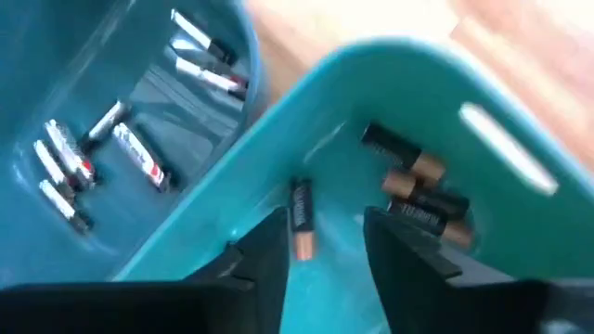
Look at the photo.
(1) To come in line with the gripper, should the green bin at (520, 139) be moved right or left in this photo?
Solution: left
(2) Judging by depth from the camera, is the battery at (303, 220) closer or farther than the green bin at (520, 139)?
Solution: farther
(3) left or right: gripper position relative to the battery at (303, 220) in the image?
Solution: right
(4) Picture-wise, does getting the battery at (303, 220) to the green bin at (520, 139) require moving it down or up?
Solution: up
